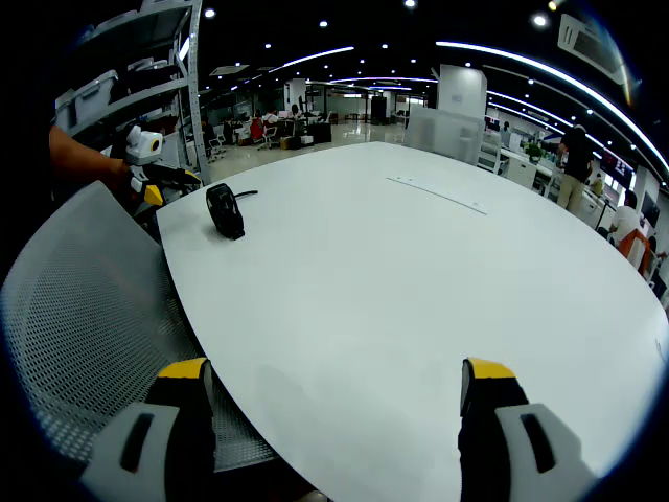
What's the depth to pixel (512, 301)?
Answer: 241 mm
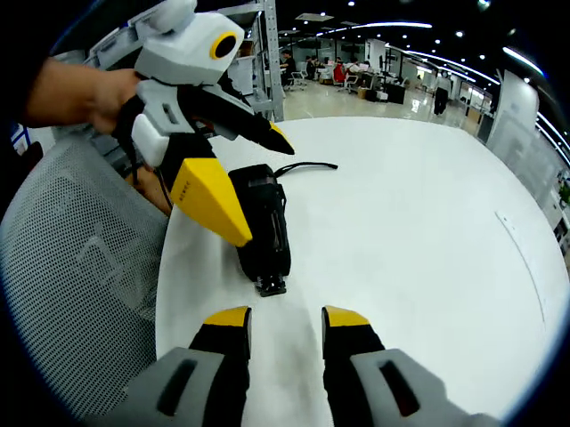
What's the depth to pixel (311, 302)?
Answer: 158 mm
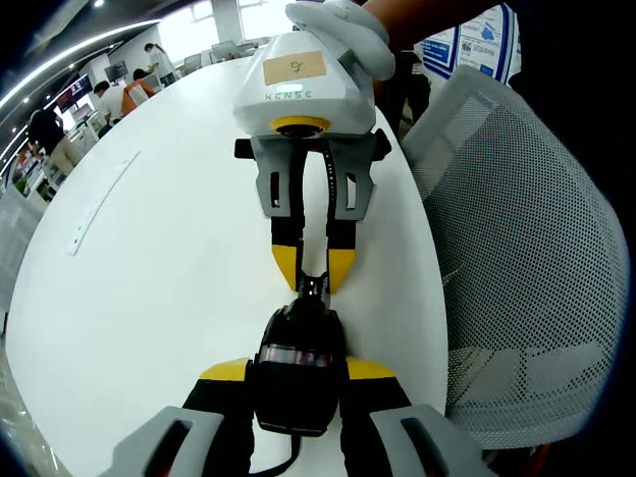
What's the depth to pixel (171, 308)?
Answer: 185 mm
